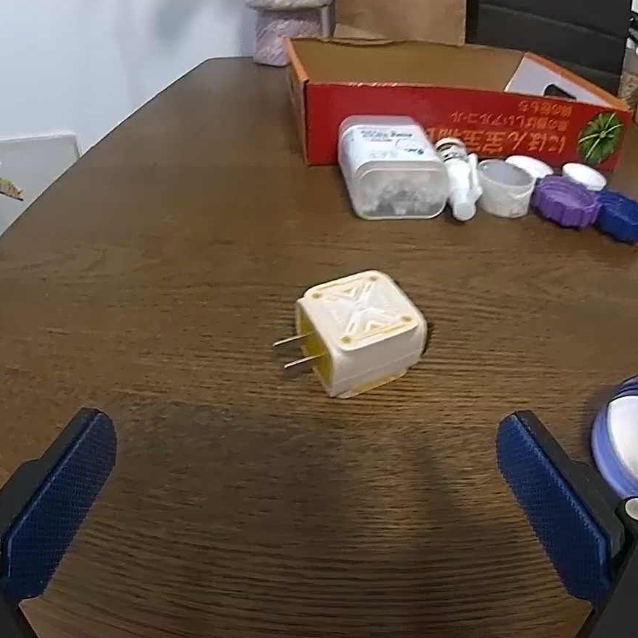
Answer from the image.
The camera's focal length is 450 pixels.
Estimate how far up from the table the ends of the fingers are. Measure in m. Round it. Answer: The drop is 0.05m.
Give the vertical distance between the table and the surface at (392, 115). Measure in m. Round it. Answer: It's 0.05m up.
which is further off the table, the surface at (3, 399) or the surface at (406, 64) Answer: The surface at (406, 64) is higher.
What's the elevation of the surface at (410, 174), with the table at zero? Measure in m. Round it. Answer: It's 0.03m up.
